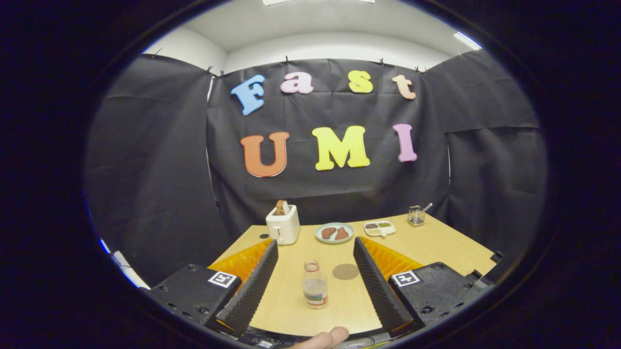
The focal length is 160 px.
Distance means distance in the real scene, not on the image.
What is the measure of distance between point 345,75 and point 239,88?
81.4cm

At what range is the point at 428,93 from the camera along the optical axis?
0.944 m

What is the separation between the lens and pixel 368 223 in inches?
33.35

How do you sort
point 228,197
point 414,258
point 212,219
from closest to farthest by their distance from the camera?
1. point 414,258
2. point 212,219
3. point 228,197

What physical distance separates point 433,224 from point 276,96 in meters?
1.377

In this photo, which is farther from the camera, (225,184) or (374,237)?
(225,184)

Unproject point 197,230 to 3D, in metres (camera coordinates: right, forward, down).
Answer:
(-0.719, 0.729, 0.349)

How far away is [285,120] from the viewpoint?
951mm

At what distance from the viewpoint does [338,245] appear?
661 millimetres

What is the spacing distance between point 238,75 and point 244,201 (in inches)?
45.73

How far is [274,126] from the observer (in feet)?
3.121

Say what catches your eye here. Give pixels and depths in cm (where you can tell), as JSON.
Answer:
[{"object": "wooden table", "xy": [436, 247], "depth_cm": 46.6}, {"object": "plate", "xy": [335, 233], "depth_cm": 75.9}, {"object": "white toaster", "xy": [284, 225], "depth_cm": 68.2}, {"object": "small clear bottle", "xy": [316, 285]}, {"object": "small glass cup", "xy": [416, 215]}, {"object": "round brown coaster", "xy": [346, 271], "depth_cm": 45.5}]

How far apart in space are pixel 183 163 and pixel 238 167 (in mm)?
378

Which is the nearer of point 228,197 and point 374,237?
point 374,237

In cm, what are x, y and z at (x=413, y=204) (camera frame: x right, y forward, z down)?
(73.6, 102.0, 20.8)

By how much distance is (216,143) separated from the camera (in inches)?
35.45

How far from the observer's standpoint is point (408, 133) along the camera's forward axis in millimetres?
976

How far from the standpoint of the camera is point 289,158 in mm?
961
